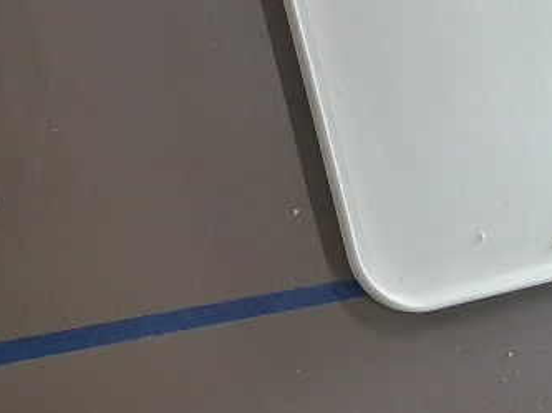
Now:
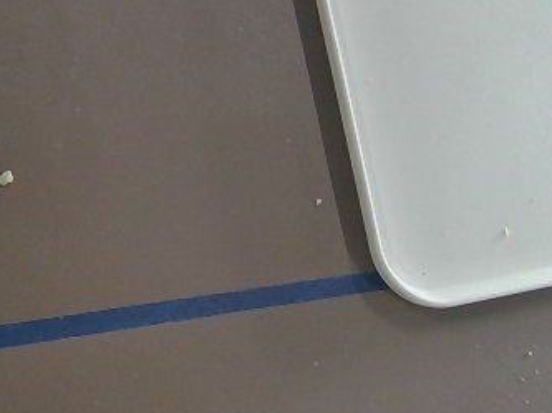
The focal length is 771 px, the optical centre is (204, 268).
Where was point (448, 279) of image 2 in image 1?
[426, 284]
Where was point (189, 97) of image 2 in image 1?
[165, 113]
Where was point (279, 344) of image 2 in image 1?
[261, 353]
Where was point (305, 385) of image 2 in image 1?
[288, 393]
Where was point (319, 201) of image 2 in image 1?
[296, 211]
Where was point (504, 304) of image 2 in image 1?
[483, 306]
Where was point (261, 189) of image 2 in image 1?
[238, 202]
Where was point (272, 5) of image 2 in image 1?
[244, 21]
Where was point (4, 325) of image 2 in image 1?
out of view
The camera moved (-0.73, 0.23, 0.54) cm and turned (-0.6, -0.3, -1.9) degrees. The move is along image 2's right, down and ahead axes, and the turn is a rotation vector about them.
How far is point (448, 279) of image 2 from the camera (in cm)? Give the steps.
Match in image 1: (426, 284)
Lens distortion: small
Corrected for the turn = (426, 284) rotated by (0.6, 0.3, 1.9) degrees = (430, 283)
Parallax in x = 430 - 448 = -18 px
Pixels from centre = 430 - 204 = 226 px
Depth = (focal length * move right - pixels from centre * move ahead) / parallax = (771 * (-0.73) - 226 * 0.54) / (-18) = (-562.83 - 122.04) / (-18) = -684.87 / (-18) = 38.0 cm
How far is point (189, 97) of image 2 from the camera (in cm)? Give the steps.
Match in image 1: (165, 113)
Lens distortion: small
Corrected for the turn = (165, 113) rotated by (0.6, 0.3, 1.9) degrees = (174, 103)
Parallax in x = 174 - 189 = -15 px
Pixels from centre = 174 - 204 = -30 px
Depth = (focal length * move right - pixels from centre * move ahead) / parallax = (771 * (-0.73) - (-30) * 0.54) / (-15) = (-562.83 - (-16.2)) / (-15) = -546.63 / (-15) = 36.4 cm
